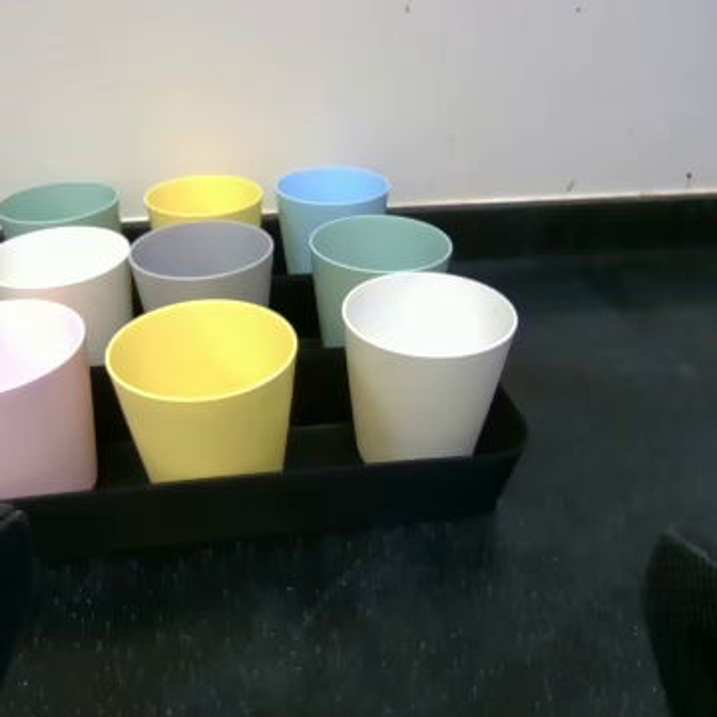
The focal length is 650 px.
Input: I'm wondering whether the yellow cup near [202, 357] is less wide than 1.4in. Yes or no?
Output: no
